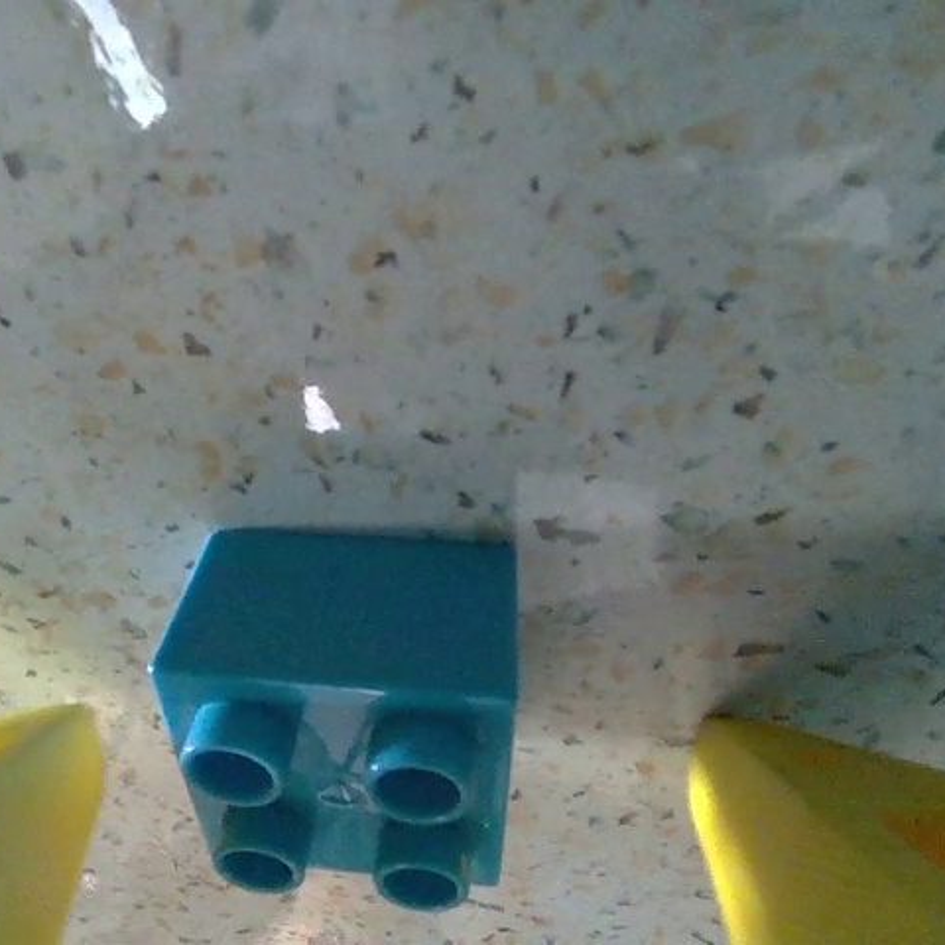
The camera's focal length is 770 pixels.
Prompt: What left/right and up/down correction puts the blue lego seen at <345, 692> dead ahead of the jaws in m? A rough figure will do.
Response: 0.00 left; 0.03 up

